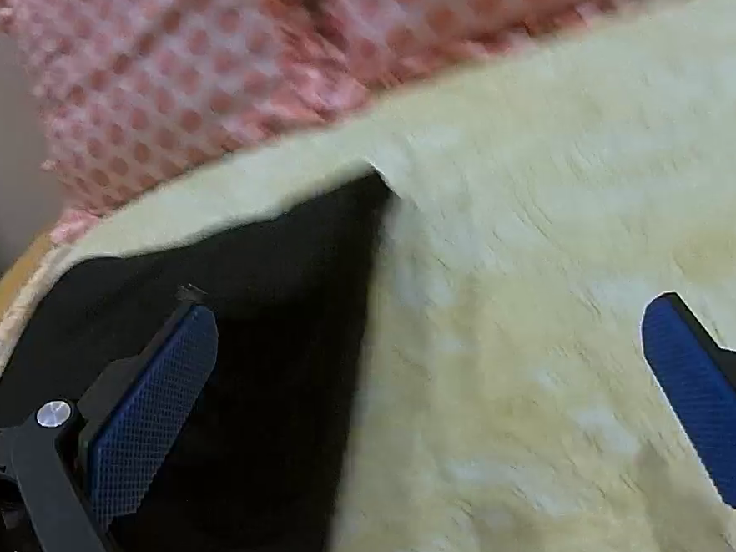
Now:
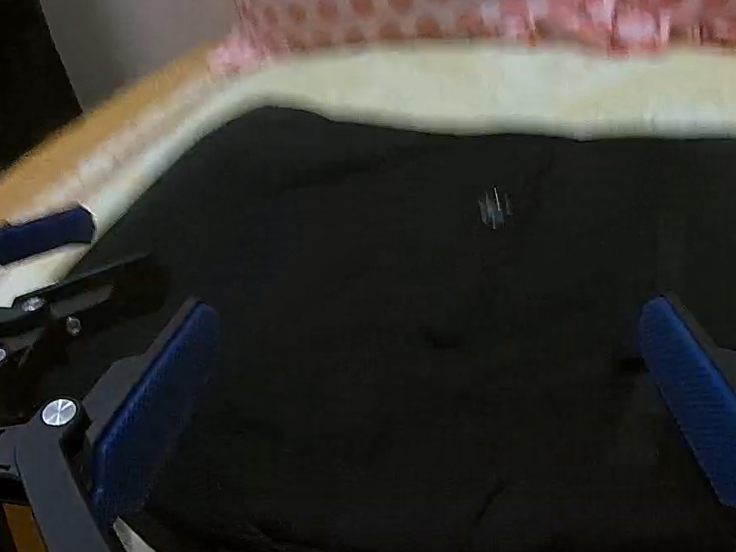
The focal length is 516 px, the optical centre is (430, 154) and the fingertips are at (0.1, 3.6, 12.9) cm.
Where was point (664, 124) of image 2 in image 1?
[352, 174]
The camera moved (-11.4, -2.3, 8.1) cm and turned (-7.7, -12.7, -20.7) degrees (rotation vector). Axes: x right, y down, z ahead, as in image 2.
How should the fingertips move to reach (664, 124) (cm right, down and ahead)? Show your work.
Same point in image 1: (352, 174)
Lens distortion: too large to triangulate
Estimated depth ≈ 29.8 cm
Right of the camera ≈ 14.6 cm
Down from the camera ≈ -1.9 cm
Offset = (right, down, depth) − fingertips = (14.6, -1.9, 29.8) − (0.1, 3.6, 12.9) = (14.5, -5.5, 16.9) cm
Between the fingers? no
